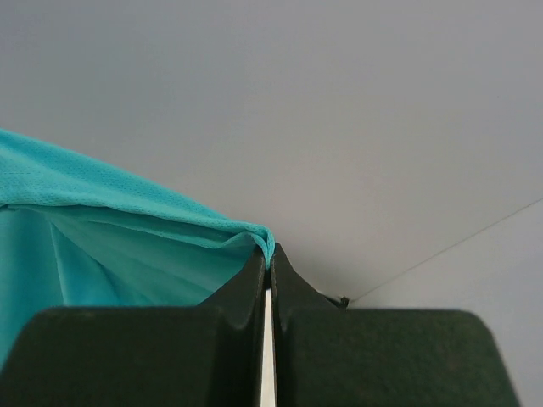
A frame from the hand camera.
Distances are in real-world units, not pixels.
Checking: how far is point <370, 25> from point <385, 293>? Estimated: 0.442 metres.
Checking: how far is point <313, 80> from point <470, 273>? Estimated: 0.315 metres.
Checking: how far is point <187, 162> from point <501, 365>? Estimated: 0.476 metres.
Which is further off, point <370, 25> or point <187, 162>? That's point <187, 162>.
I'd like the distance from the camera to point <470, 273>. 0.426 metres.
So which is further, point <522, 65> or point <385, 293>? Point <385, 293> is further away.
